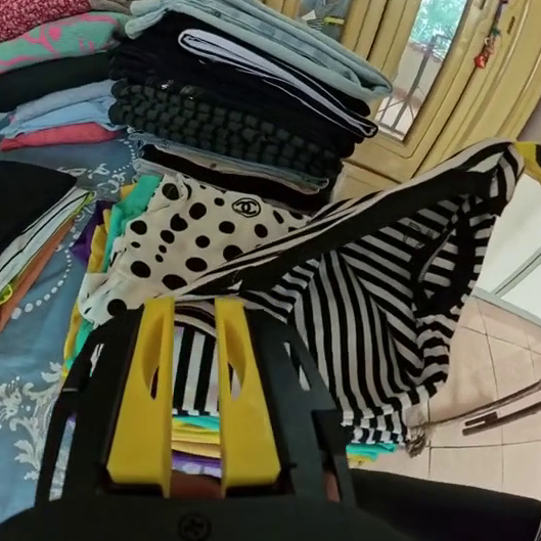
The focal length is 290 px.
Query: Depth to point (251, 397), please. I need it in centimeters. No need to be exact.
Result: Looks like 8 cm.
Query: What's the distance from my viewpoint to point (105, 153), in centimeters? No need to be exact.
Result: 58 cm from the camera.
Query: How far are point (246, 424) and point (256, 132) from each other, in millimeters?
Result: About 453 mm apart.
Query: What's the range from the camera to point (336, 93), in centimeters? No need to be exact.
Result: Depth: 41 cm.
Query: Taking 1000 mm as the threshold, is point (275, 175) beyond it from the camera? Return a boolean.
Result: False
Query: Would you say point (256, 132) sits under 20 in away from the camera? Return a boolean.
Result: True
